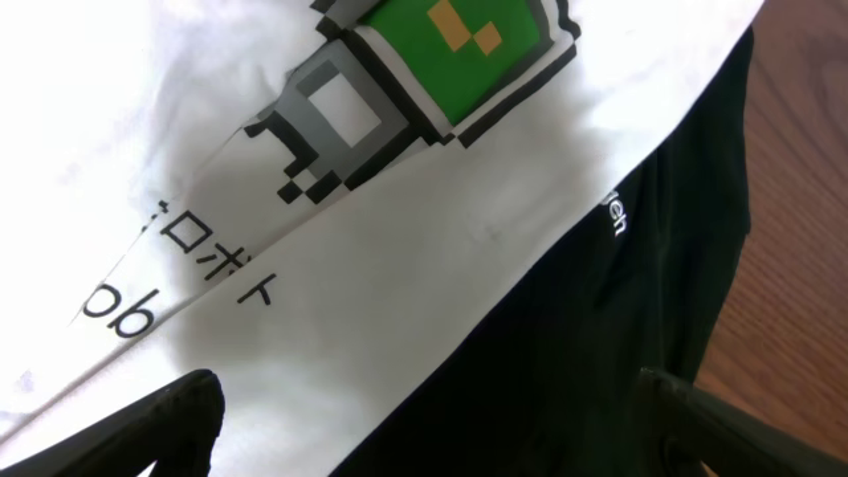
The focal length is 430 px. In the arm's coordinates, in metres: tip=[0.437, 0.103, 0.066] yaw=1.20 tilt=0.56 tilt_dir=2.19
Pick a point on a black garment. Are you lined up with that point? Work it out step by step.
Black garment: pixel (520, 411)
Where the gripper would land: (371, 335)
Error right in the picture ≈ 0.058 m
Error up in the picture ≈ -0.034 m
Picture right, in the arm's axes = (cos(yaw), sin(yaw)) = (cos(1.20), sin(1.20)) = (0.362, 0.932)
Picture up, in the arm's axes = (-sin(yaw), cos(yaw)) = (-0.932, 0.362)
Move = error right × picture right + error up × picture up = 0.058 × (0.362, 0.932) + (-0.034) × (-0.932, 0.362) = (0.053, 0.042) m
Target = tip + move = (0.437, 0.103) + (0.053, 0.042) = (0.490, 0.145) m
Length of the move = √(0.053² + 0.042²) = 0.068 m
Lined up (within 0.02 m)? 0.068 ≥ 0.02, so no
